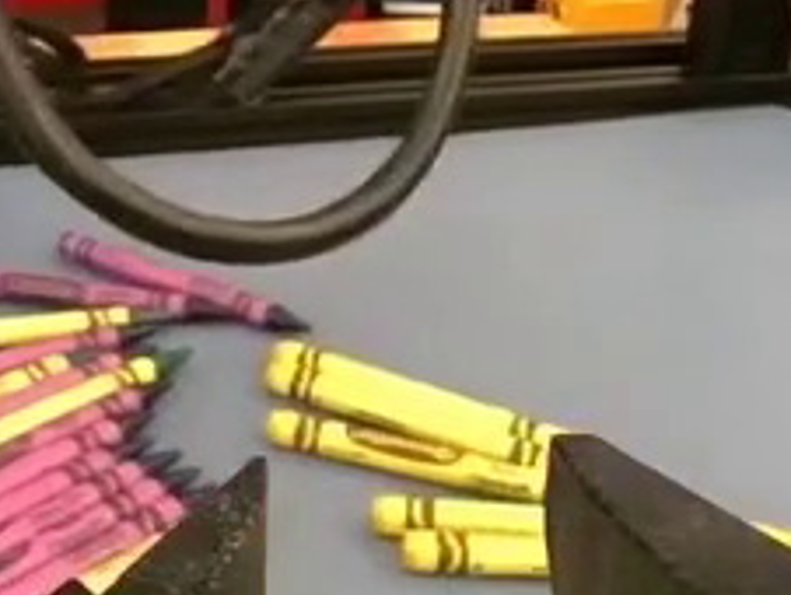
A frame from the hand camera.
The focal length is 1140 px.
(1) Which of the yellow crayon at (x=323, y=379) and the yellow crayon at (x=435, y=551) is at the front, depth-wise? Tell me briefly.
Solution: Pretty sure it's the yellow crayon at (x=435, y=551).
